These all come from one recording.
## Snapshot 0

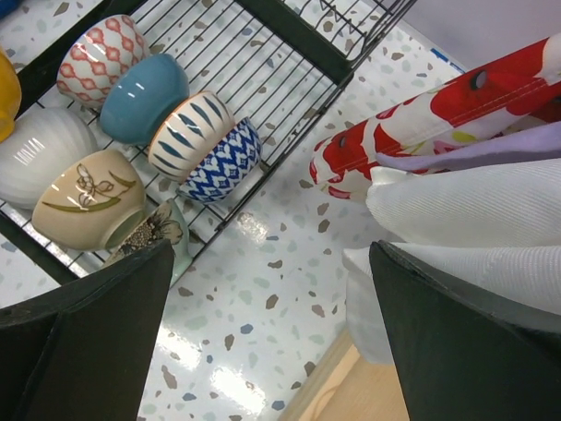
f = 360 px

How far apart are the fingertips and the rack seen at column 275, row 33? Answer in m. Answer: That's about 0.435 metres.
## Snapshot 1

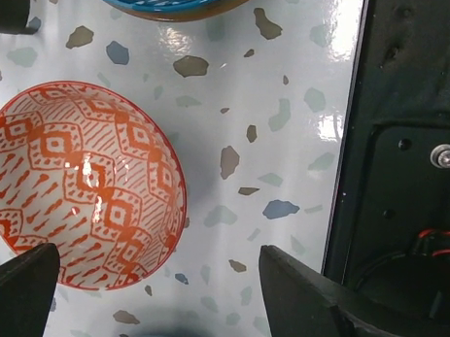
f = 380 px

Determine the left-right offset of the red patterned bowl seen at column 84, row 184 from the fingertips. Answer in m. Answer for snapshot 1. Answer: Around 0.053 metres left.
